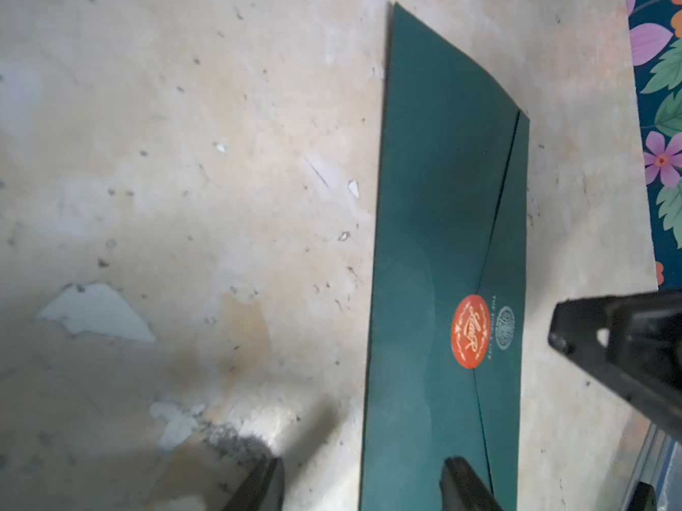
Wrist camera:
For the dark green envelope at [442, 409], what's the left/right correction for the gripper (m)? Right: 0.029 m
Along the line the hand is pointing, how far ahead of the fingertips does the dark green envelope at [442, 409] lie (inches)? 1.4 in
